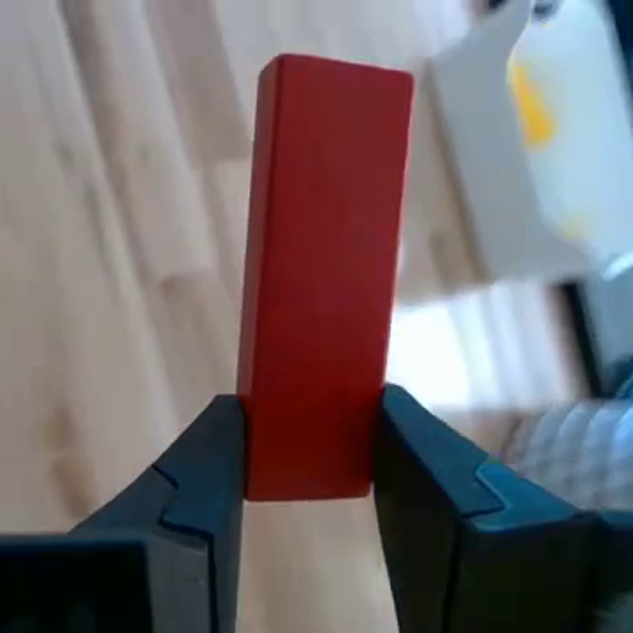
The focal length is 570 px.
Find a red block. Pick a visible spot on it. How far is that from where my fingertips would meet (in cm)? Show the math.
Where the fingertips would meet: pixel (302, 415), depth ≈ 10.9 cm
Red block: pixel (334, 104), depth ≈ 9.3 cm
Ahead = object depth − fingertip depth = 9.3 − 10.9 = -1.6 cm
Right of the fingertips ≈ 0.4 cm
Down from the fingertips ≈ -5.3 cm
Total distance = √(ahead² + right² + down²) = √((-1.6)² + 0.4² + (-5.3)²) = 5.6 cm
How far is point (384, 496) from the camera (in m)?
0.083
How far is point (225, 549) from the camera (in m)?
0.072
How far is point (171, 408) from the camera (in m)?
0.250
